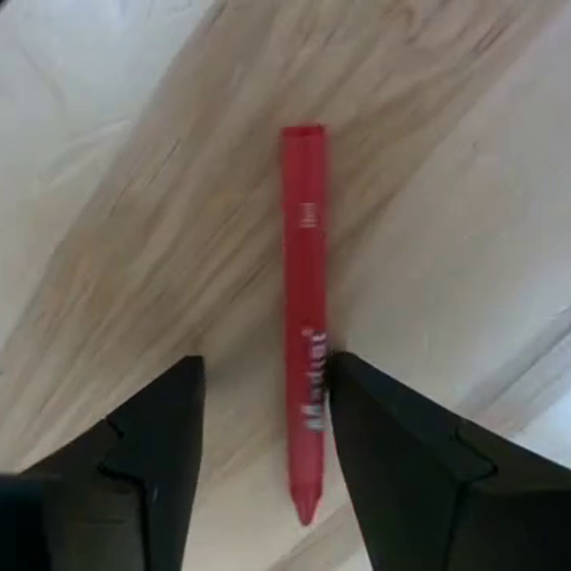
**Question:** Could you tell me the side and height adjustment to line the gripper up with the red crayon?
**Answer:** 5 millimetres to the right, 17 millimetres up

